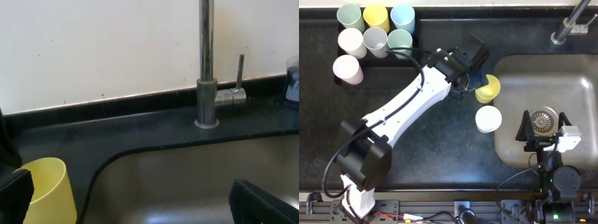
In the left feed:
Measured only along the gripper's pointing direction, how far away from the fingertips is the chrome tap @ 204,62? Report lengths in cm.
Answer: 29.7 cm.
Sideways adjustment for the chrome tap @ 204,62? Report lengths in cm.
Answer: Right 12.6 cm.
